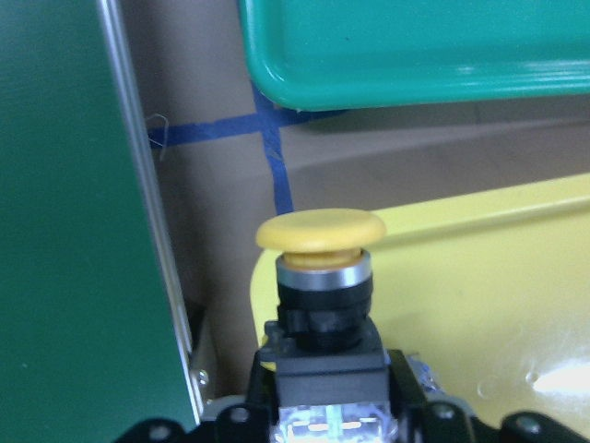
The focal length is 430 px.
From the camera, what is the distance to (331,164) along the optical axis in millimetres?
241

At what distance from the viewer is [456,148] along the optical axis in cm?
24.8

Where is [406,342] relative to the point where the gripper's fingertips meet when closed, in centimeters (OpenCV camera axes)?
(5.5, 1.6, 10.1)

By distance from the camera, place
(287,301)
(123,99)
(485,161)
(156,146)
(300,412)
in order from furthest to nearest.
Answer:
(485,161)
(156,146)
(123,99)
(287,301)
(300,412)

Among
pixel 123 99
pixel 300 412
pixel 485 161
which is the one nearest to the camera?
pixel 300 412

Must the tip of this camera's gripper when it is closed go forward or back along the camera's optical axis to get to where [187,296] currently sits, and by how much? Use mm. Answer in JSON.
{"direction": "forward", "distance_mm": 83}

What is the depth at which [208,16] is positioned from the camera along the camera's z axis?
223 mm

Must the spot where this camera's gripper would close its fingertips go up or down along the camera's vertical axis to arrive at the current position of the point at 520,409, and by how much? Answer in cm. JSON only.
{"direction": "down", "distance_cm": 6.4}

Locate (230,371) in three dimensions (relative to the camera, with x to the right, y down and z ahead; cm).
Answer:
(-3.9, 8.8, 25.3)

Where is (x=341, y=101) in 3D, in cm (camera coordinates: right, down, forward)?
(2.2, -5.9, 21.3)

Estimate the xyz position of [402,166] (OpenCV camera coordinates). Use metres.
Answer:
(0.061, -0.032, 0.246)

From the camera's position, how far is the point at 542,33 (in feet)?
0.79

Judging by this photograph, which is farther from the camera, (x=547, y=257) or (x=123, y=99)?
(x=547, y=257)

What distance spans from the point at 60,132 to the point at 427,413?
154mm

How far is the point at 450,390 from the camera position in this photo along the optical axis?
27.0 cm

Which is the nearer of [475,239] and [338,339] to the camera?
[338,339]

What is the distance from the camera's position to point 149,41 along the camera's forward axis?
0.22 m

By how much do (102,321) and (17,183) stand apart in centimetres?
6.2

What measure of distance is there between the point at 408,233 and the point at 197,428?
157 mm

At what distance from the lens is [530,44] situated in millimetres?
241

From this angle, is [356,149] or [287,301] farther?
[356,149]

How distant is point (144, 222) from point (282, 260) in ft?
0.21

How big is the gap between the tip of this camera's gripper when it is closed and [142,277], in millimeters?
81

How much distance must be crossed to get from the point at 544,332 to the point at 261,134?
0.21m

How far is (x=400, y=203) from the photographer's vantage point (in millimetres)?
249

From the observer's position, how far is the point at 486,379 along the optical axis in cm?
27.2

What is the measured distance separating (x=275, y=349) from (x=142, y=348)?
0.07 metres
